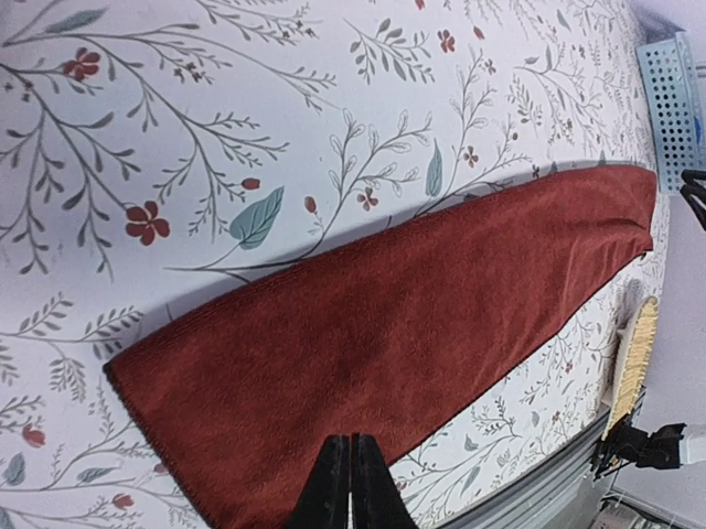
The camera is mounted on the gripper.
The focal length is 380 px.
Q: Is it the spot at (596, 227) or the spot at (376, 406) that's closer to the camera?
A: The spot at (376, 406).
Q: Is it the spot at (211, 395) or the spot at (423, 75) that's closer to the camera?
A: The spot at (211, 395).
Q: Is it the spot at (216, 506) or the spot at (590, 456) that's closer to the camera?
A: The spot at (216, 506).
Q: what is distance of the spot at (442, 381) to the camera
[cm]
A: About 23.5 centimeters.
